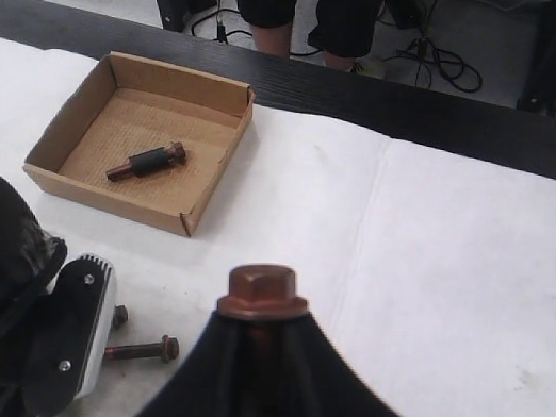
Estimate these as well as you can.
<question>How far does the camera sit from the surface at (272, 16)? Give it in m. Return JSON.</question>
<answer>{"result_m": 1.071}</answer>
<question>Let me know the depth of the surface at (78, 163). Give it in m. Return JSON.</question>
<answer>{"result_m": 0.491}</answer>
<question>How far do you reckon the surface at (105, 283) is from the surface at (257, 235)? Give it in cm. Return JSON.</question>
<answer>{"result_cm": 19.2}</answer>
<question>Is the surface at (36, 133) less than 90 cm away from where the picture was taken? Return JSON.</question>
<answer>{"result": true}</answer>
